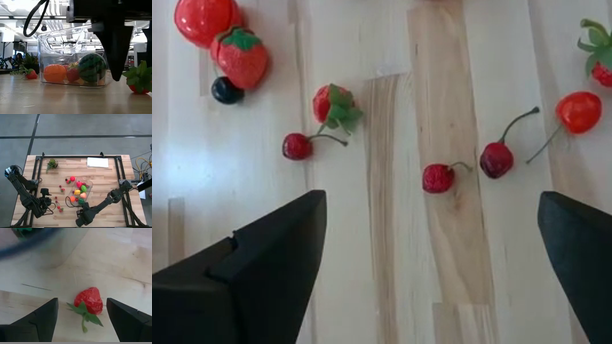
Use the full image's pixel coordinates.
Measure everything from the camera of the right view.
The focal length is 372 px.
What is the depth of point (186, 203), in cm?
35.2
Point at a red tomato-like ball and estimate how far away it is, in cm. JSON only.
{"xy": [204, 15], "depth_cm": 31.3}
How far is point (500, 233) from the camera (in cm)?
24.4
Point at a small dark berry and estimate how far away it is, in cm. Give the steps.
Location: (228, 90)
Edges: (214, 82), (237, 102)
Apparent span = sqrt((237 - 214)^2 + (102 - 82)^2) = 30 px
Real span: about 2.5 cm
Distance = focal length * real span / apparent span = 372 * 2.5 / 30 = 31.0 cm
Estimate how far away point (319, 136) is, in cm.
29.7
